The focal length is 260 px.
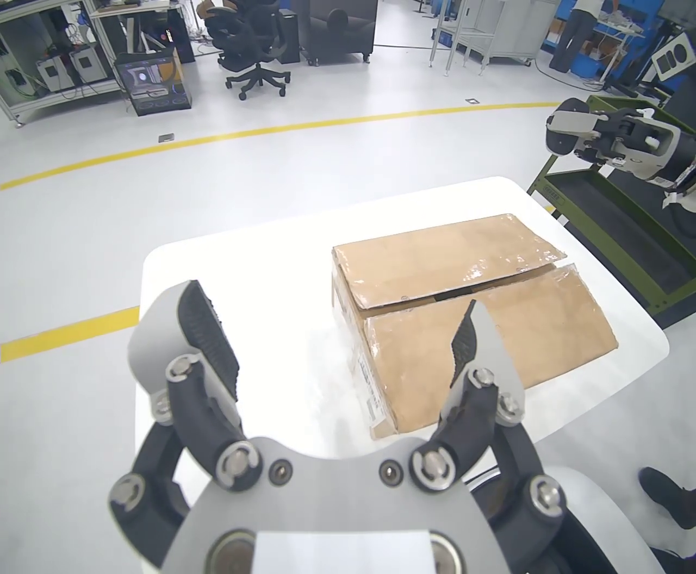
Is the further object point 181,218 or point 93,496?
point 181,218

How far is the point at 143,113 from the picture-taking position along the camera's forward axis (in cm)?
217.2

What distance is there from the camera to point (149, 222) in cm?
145.2

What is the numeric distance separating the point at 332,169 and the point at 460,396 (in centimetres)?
195.8

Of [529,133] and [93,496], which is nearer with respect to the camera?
[93,496]

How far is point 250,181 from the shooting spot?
1.70 meters

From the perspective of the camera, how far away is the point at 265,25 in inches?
84.79

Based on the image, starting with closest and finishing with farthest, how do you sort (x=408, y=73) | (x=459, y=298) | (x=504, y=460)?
(x=504, y=460) → (x=459, y=298) → (x=408, y=73)

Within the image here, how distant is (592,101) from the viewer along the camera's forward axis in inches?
31.47

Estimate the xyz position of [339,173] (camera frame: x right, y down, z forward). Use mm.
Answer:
(16, -818, 1800)

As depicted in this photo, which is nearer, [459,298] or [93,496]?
[459,298]

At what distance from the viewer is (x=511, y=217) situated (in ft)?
1.35

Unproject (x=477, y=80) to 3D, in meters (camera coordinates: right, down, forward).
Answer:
(1.734, -2.596, 3.030)

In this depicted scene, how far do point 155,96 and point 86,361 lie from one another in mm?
2348

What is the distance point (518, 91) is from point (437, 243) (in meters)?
4.01

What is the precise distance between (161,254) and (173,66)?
2.52 metres

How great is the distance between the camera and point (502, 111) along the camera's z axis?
8.350 feet

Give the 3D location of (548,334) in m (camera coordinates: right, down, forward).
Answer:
(0.252, 0.051, 0.298)

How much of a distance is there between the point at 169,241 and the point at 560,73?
5643mm

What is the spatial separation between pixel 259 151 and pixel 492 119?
7.346 feet

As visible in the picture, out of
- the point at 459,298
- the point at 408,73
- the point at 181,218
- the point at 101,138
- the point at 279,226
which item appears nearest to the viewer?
the point at 459,298

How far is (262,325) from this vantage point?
0.48 meters

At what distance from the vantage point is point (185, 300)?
92 millimetres
